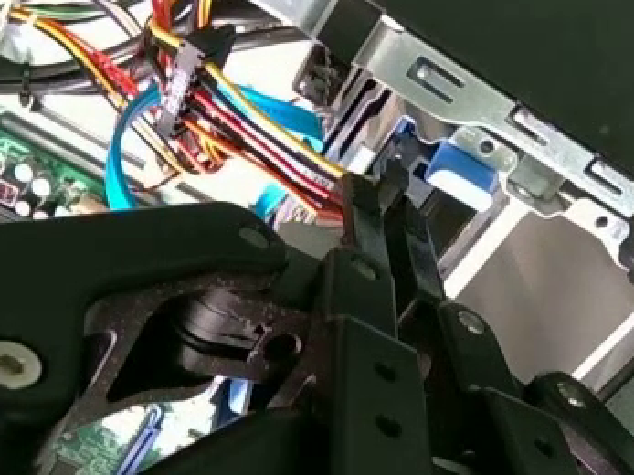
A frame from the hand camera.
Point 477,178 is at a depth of 174mm.
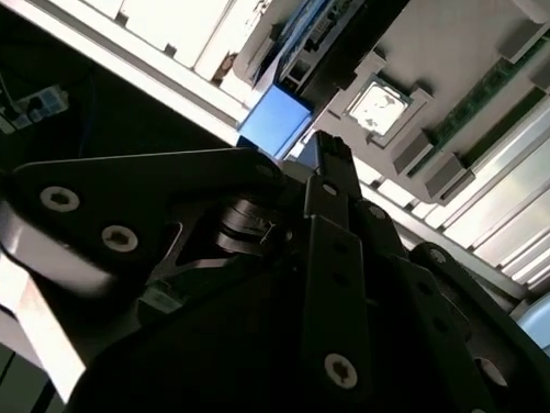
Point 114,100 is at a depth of 1205mm.
